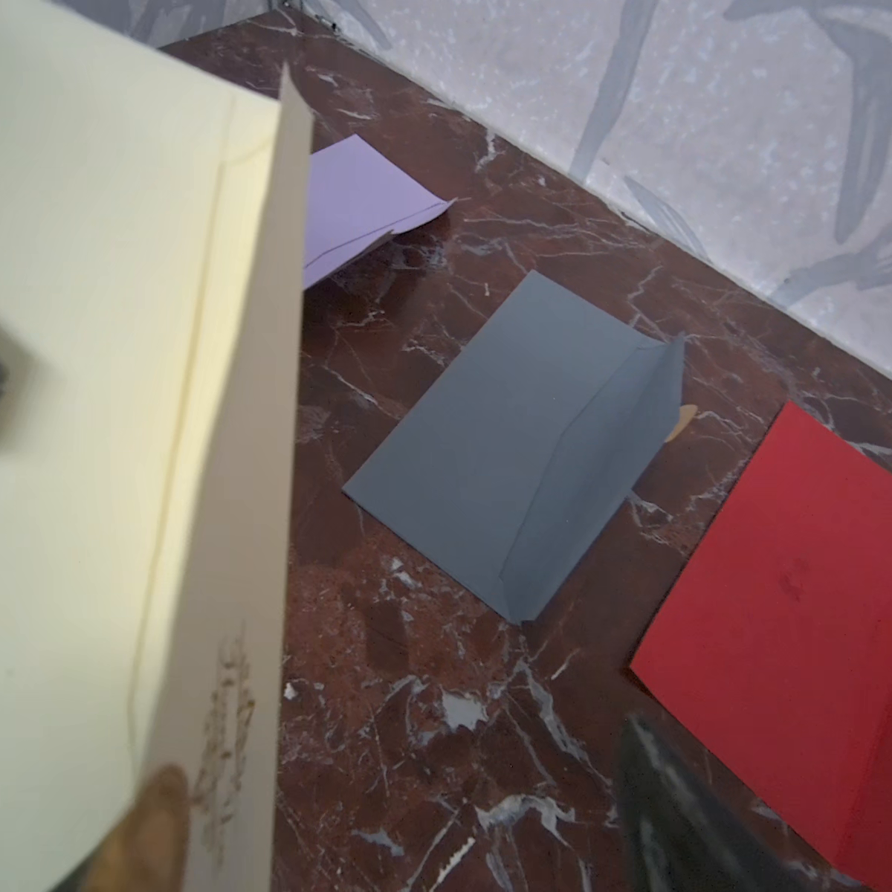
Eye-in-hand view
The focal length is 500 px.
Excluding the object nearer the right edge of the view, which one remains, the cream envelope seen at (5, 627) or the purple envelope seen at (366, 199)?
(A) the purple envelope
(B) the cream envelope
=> B
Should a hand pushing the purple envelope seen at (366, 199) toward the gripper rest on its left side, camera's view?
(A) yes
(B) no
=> A
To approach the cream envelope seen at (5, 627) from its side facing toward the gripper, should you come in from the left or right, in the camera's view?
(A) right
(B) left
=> A
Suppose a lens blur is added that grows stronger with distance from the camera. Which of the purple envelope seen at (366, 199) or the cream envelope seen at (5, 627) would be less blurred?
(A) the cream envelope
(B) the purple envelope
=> A
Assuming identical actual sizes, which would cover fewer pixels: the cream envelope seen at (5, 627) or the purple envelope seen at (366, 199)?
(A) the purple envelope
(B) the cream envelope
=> A
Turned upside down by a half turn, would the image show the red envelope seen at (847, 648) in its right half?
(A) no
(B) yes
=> A
